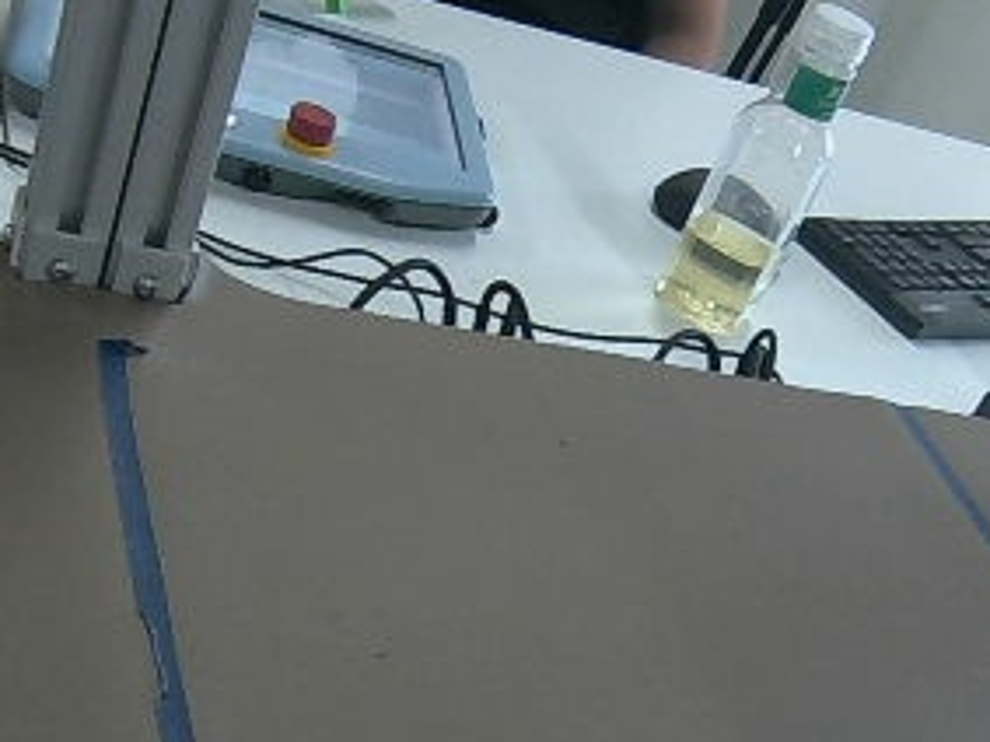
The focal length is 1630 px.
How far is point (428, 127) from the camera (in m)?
1.060
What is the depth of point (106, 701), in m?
0.471
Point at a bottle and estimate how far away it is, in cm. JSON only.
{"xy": [760, 190], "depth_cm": 99.5}
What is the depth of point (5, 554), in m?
0.504
